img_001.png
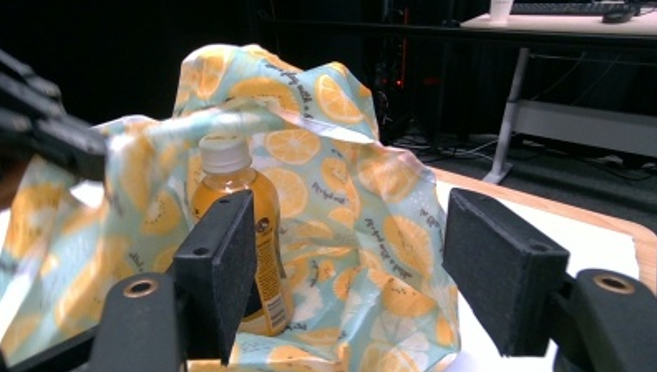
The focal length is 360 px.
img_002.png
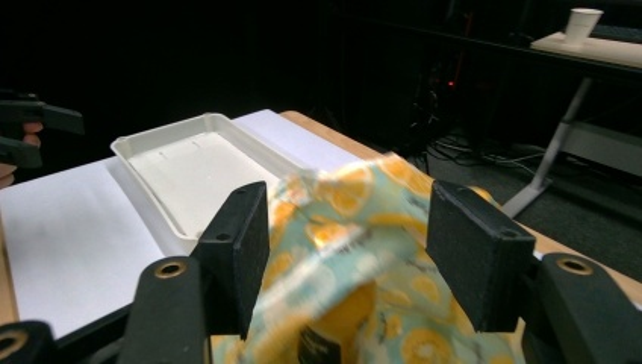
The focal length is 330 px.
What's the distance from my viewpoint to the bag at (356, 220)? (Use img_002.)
approximately 0.195 m
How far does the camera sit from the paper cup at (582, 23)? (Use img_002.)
approximately 1.013 m
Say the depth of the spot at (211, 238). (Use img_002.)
approximately 0.070 m
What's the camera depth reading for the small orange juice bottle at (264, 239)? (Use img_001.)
approximately 0.245 m
